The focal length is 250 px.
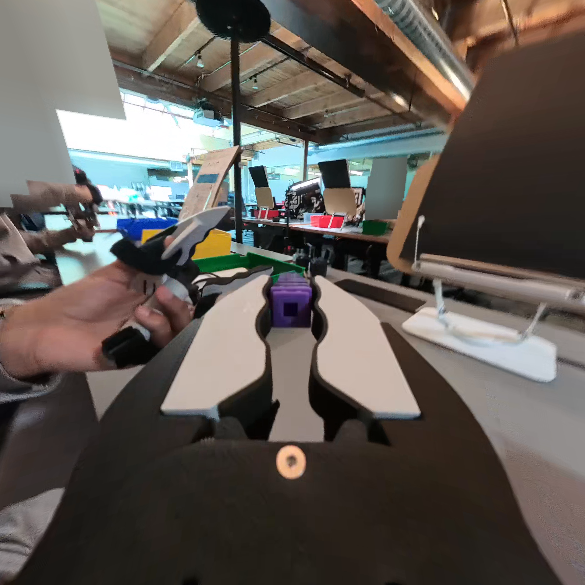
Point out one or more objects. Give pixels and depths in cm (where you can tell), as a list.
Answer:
- grey table [507,412]: 30.6 cm
- yellow bin [215,242]: 93.0 cm
- green tray [246,262]
- white stand [473,344]: 44.9 cm

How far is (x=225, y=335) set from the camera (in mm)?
87

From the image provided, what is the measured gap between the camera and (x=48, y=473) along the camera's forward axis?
1.802 ft

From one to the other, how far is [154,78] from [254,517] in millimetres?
7167

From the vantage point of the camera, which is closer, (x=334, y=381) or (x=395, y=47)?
(x=334, y=381)

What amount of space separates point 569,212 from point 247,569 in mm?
503

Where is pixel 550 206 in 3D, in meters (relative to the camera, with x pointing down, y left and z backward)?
(-0.120, -0.362, -0.344)

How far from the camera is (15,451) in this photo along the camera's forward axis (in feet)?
1.93

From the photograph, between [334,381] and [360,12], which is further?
[360,12]

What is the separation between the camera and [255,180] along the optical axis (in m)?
2.87

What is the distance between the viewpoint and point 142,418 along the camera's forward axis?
0.202 ft

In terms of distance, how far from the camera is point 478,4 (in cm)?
305.2

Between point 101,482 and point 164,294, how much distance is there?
0.595 feet

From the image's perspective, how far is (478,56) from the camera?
405.1 centimetres

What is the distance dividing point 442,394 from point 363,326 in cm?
3.3

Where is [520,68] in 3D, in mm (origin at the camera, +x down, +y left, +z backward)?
(-396, -404, -434)

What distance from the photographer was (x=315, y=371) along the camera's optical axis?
0.247 feet

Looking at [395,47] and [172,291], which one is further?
[395,47]
